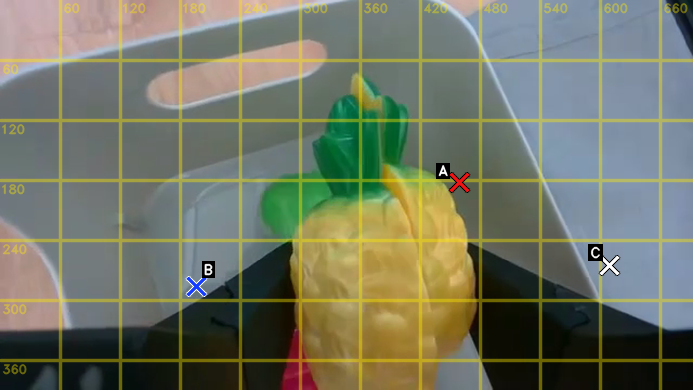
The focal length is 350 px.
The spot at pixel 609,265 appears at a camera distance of 16.9 centimeters.
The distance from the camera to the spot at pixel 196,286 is 15.3 centimeters.
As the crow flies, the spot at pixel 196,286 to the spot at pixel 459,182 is 12.0 centimeters.
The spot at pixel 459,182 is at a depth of 14.1 centimeters.
